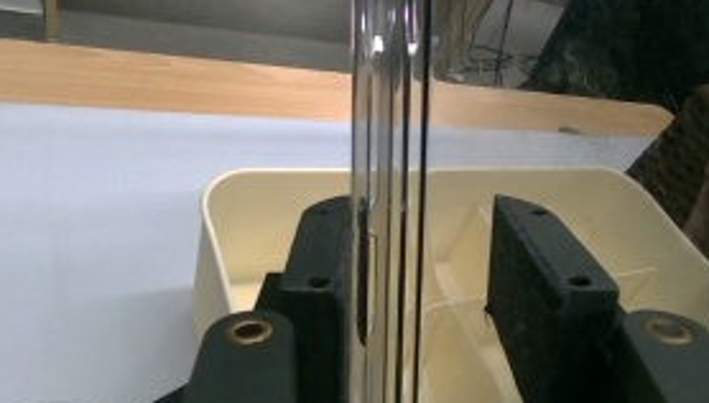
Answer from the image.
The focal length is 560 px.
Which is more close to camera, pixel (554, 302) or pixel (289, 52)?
Pixel (554, 302)
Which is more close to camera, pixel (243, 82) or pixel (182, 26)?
Pixel (243, 82)
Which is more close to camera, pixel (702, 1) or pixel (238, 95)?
Pixel (702, 1)
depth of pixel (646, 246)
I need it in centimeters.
18.0 centimeters
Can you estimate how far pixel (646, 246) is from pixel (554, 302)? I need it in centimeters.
12.8 centimeters
